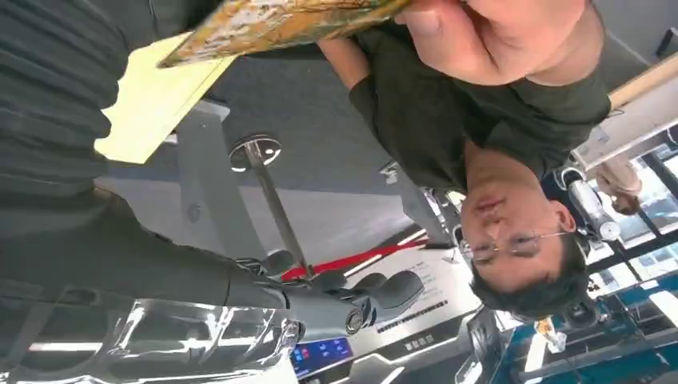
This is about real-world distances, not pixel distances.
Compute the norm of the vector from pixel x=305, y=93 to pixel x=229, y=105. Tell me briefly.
As the crow flies, pixel x=305, y=93 to pixel x=229, y=105 is 46.4 cm.
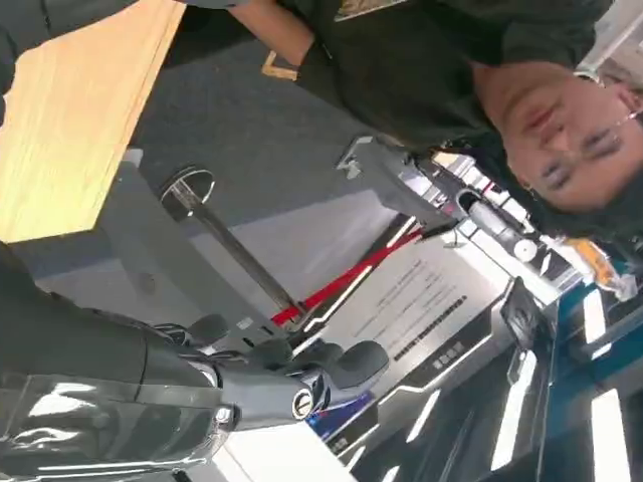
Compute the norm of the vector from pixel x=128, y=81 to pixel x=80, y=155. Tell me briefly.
As the crow flies, pixel x=128, y=81 to pixel x=80, y=155 is 11.7 cm.
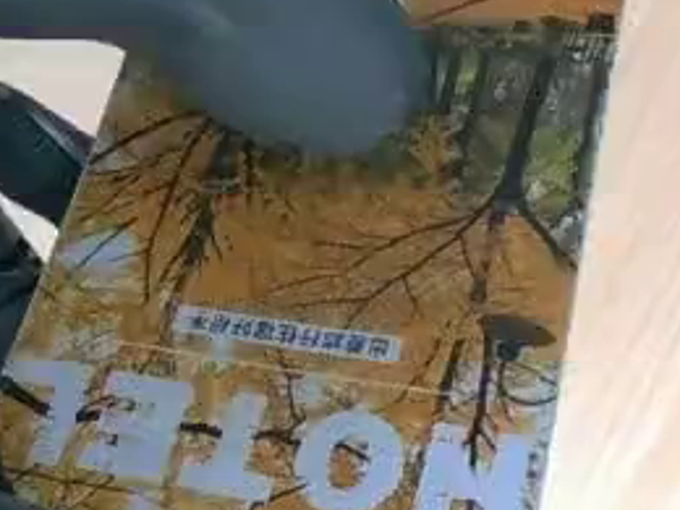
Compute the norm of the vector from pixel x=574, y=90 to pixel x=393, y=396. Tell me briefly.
As the crow flies, pixel x=574, y=90 to pixel x=393, y=396 is 3.7 cm.
